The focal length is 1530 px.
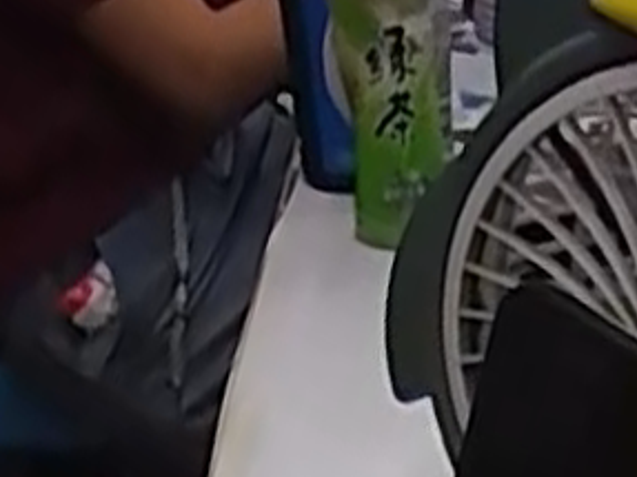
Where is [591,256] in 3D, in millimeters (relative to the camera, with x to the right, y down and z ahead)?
(77, 5, 428)

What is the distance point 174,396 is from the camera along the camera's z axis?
125.1 centimetres

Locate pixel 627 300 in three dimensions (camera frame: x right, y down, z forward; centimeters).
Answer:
(8.5, 1.7, 42.0)

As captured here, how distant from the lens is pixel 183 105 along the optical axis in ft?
4.291

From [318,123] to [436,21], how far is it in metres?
0.151

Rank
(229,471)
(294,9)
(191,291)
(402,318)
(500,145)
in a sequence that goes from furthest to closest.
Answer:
1. (191,291)
2. (294,9)
3. (229,471)
4. (402,318)
5. (500,145)

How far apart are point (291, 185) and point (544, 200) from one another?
50.3 cm

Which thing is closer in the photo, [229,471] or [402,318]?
[402,318]

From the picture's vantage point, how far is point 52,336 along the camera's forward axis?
1274mm

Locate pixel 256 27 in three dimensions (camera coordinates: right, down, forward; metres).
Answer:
(-0.052, -0.177, 1.295)

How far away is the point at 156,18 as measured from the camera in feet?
4.207

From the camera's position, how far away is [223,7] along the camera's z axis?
127.2 centimetres

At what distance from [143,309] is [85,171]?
0.407 ft

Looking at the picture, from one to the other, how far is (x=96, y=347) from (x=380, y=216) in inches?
18.86

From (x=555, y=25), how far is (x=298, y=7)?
19.21 inches

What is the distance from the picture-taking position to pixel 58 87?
1257 mm

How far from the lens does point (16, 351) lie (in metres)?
1.319

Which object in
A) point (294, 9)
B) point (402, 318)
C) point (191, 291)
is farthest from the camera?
point (191, 291)

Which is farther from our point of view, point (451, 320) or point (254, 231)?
point (254, 231)

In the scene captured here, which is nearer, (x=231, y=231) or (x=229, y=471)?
(x=229, y=471)

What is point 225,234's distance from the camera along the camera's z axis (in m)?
1.307

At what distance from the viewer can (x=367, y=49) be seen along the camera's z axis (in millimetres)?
808

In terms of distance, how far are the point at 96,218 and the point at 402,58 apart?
51.7 cm
